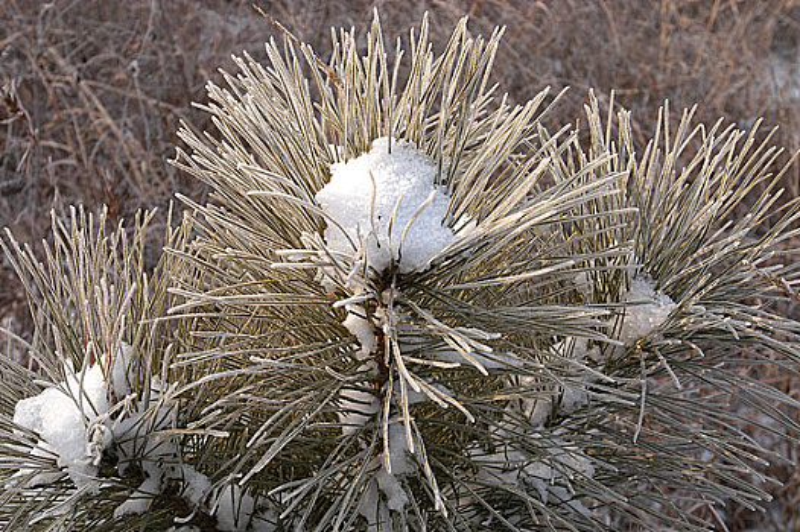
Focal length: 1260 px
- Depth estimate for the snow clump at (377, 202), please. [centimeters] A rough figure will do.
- Approximately 70cm
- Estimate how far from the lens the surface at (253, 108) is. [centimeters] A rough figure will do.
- Approximately 73cm
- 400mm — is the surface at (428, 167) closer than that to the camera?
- No
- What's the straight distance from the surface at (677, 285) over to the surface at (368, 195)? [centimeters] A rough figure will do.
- Approximately 23cm
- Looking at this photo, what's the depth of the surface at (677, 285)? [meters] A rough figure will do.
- Approximately 0.81m
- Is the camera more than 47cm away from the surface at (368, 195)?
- Yes
